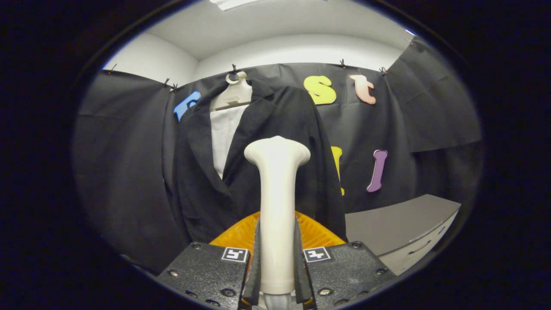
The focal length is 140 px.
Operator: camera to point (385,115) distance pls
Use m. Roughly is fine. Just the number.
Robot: 0.66
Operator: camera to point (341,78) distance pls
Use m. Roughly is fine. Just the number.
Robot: 0.71
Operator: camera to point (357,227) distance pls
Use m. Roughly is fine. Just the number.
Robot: 0.33
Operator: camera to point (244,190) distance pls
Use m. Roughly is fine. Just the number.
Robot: 0.27
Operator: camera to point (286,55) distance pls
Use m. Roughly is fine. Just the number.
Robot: 0.79
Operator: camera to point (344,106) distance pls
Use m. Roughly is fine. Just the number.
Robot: 0.70
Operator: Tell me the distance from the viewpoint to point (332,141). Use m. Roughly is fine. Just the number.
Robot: 0.70
